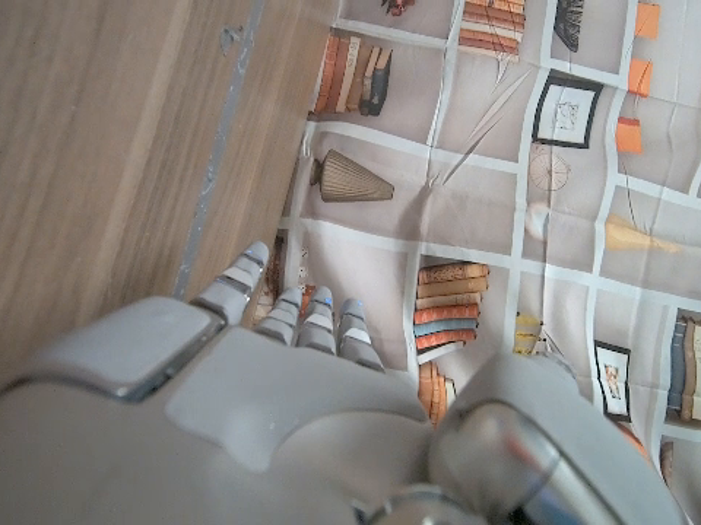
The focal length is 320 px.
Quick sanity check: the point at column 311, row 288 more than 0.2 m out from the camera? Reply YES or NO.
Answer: YES
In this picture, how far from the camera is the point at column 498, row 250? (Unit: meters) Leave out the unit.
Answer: 0.507
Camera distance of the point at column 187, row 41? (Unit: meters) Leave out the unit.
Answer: 0.176
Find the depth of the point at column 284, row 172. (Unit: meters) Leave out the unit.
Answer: 0.450
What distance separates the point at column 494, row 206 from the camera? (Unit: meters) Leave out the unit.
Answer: 0.522
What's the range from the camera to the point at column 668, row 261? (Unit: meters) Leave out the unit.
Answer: 0.546
